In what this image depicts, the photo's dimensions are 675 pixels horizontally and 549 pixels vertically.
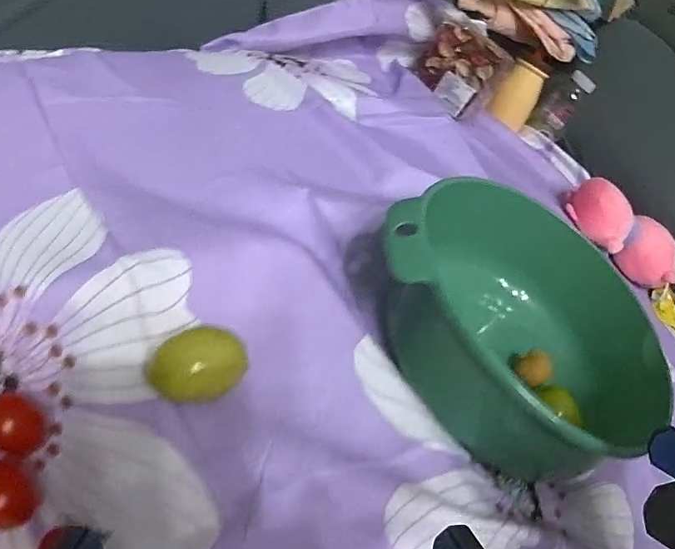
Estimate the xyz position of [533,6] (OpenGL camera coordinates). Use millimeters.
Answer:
(315, 440, -697)

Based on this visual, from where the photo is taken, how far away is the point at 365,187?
0.413 meters

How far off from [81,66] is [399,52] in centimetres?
42.7

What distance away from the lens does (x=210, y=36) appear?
21.72 inches

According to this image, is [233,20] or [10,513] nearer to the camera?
[10,513]

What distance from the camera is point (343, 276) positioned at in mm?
327

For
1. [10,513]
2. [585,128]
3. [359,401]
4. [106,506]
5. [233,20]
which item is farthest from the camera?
[585,128]

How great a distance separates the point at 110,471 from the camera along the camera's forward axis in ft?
0.626

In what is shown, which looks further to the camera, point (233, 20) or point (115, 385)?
point (233, 20)

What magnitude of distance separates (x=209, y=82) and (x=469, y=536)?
1.489ft

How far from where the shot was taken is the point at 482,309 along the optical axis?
0.364 m

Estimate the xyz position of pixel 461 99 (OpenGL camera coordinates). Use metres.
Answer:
(0.165, 0.235, -0.639)

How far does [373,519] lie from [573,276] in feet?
0.841

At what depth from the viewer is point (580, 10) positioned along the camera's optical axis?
753mm

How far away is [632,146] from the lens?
718 mm

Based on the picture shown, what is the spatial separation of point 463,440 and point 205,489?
5.34 inches

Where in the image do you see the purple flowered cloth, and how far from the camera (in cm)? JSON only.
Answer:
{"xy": [192, 157], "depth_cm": 35.6}

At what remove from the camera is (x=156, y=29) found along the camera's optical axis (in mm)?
506
